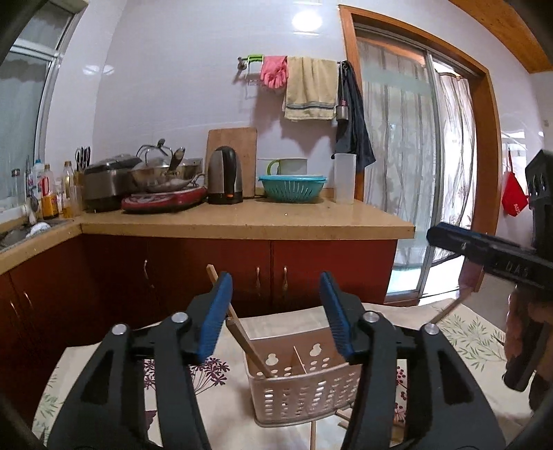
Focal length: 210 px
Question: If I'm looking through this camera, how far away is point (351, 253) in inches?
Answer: That's 22 inches.

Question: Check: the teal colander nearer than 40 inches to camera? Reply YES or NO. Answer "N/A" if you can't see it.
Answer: YES

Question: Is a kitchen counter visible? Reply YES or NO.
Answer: YES

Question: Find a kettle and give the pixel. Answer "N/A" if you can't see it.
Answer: (225, 177)

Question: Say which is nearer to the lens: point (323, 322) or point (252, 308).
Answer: Point (323, 322) is closest.

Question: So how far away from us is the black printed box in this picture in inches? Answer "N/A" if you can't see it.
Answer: N/A

